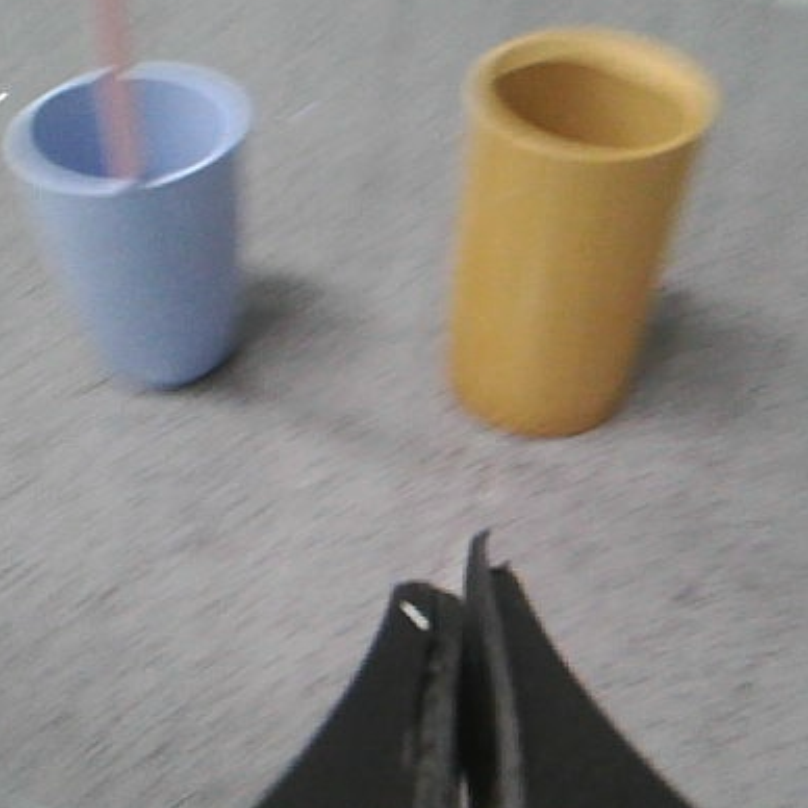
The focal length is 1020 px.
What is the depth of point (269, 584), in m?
0.36
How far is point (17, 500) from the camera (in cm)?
38.0
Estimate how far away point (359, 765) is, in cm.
7.7
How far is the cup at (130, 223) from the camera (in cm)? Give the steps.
Physical size ≈ 7.1 cm
Opposite edges: (31, 217), (237, 230)
Apparent size = √((237 - 31)² + (230 - 217)²) = 206 px
Distance = focal length × physical size / apparent size = 1020 × 7.1 / 206 = 35.2 cm
